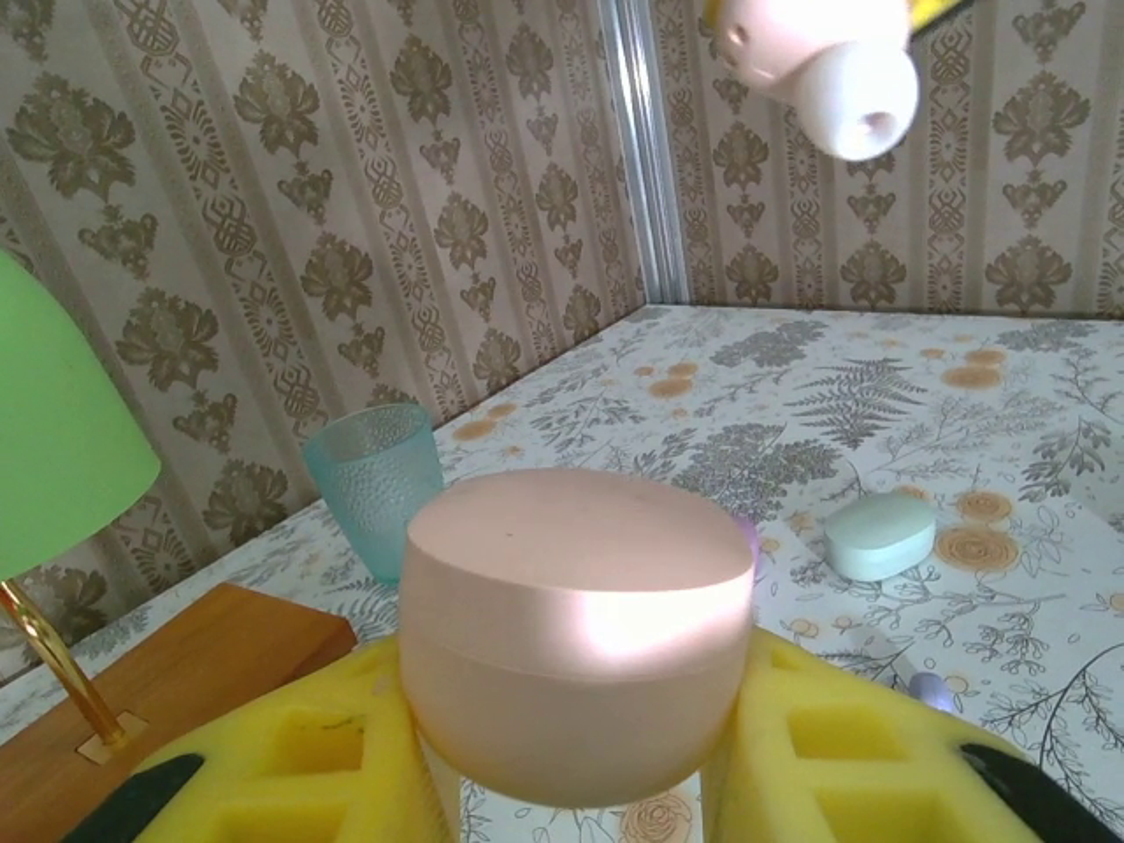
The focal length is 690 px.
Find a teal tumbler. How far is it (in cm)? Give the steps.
Location: (373, 461)
Edge pixels: (335, 517), (440, 465)
Size in pixels = √((440 - 335)² + (517 - 465)²) = 117 px
Actual size ≈ 6.8 cm
Depth = focal length × actual size / size in pixels = 690 × 6.8 / 117 = 40.1 cm
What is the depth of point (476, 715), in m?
0.06
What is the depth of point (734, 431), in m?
0.52
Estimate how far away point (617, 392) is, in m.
0.64
